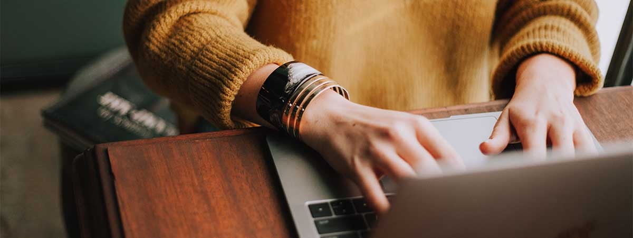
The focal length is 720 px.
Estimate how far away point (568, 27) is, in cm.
76.3
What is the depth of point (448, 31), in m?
0.867
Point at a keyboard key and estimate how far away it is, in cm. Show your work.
Pixel: (339, 224)
Edge pixels: (314, 225), (364, 222)
Size in pixels = sqrt((364 - 314)^2 + (225 - 222)^2) = 50 px
Actual size ≈ 3.8 cm
Distance = focal length * actual size / size in pixels = 720 * 3.8 / 50 = 54.7 cm
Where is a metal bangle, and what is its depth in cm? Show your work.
Pixel: (303, 102)
Edge pixels: (287, 129), (324, 77)
Size in pixels = sqrt((324 - 287)^2 + (129 - 77)^2) = 64 px
Actual size ≈ 5.5 cm
Distance = focal length * actual size / size in pixels = 720 * 5.5 / 64 = 61.9 cm
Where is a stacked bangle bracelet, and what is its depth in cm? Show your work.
Pixel: (292, 95)
Edge pixels: (261, 116), (322, 74)
Size in pixels = sqrt((322 - 261)^2 + (116 - 74)^2) = 74 px
Actual size ≈ 6.4 cm
Distance = focal length * actual size / size in pixels = 720 * 6.4 / 74 = 62.3 cm
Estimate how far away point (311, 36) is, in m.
0.802
